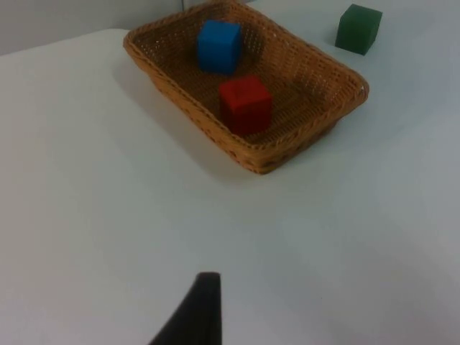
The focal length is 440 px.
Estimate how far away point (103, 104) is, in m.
0.598
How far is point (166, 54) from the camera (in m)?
0.634
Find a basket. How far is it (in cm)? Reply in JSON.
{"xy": [315, 90], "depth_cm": 58.0}
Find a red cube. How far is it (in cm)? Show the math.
Position in the image: (245, 97)
Edges: (239, 78), (253, 133)
Span in pixels = √((253 - 239)² + (133 - 78)²) = 57 px
True span ≈ 6.8 cm
Depth = focal length · true span / span in pixels = 440 · 6.8 / 57 = 52.5 cm
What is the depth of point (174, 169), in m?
0.524
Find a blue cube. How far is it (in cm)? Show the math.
Position in the image: (219, 37)
Edges: (215, 72), (222, 21)
Span in pixels = √((222 - 215)² + (72 - 21)²) = 51 px
True span ≈ 6.8 cm
Depth = focal length · true span / span in pixels = 440 · 6.8 / 51 = 58.7 cm
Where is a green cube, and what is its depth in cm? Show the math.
Position in the image: (360, 21)
Edges: (339, 24), (376, 34)
Span in pixels = √((376 - 339)² + (34 - 24)²) = 38 px
True span ≈ 5.9 cm
Depth = focal length · true span / span in pixels = 440 · 5.9 / 38 = 68.3 cm
